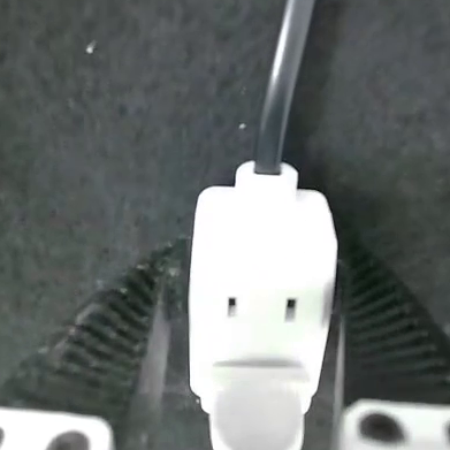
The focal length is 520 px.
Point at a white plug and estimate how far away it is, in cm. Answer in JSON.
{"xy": [264, 252], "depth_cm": 10.3}
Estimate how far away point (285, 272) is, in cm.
10.3
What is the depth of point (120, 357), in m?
0.092
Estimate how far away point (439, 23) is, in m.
0.096
